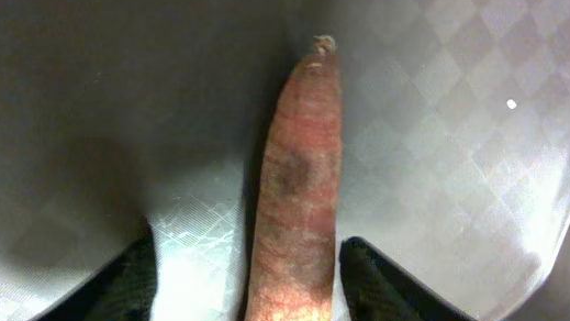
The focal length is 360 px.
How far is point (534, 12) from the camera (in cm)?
9.8
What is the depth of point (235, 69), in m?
0.08
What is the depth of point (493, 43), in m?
0.10
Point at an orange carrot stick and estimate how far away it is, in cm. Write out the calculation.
Location: (290, 298)
Edges: (262, 180), (339, 184)
Span in the image = √((339 - 262)² + (184 - 180)²) = 77 px
True span ≈ 1.7 cm
Distance = focal length · true span / span in the image = 360 · 1.7 / 77 = 7.9 cm
